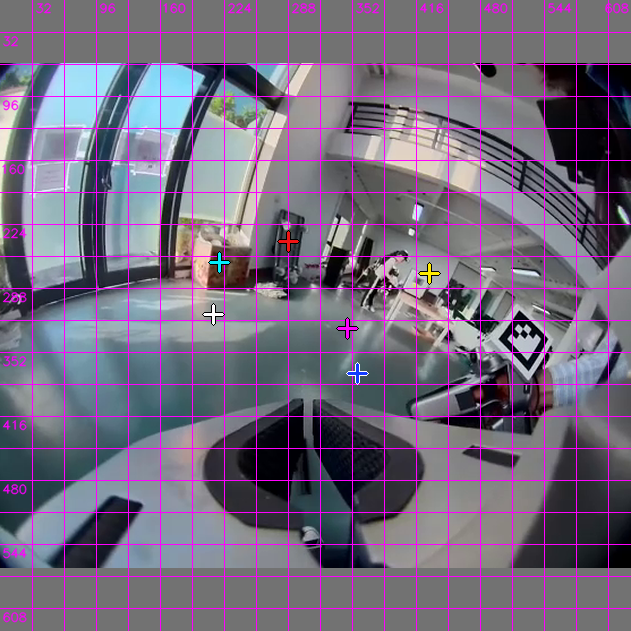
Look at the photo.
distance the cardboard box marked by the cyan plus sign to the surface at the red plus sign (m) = 1.29
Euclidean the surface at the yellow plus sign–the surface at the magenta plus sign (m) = 5.69
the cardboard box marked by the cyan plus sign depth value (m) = 1.66
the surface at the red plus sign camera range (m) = 2.62
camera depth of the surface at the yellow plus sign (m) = 5.70
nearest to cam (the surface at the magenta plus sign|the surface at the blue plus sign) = surface at the blue plus sign
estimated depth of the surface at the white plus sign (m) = 1.34
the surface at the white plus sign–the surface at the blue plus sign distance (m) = 1.29
